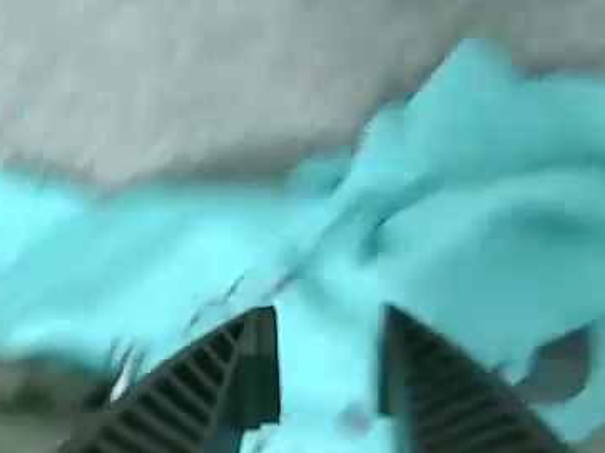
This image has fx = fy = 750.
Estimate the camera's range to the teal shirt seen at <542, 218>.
24.7 cm
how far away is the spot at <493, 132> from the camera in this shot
24.8 cm
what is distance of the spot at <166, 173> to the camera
26.9 cm
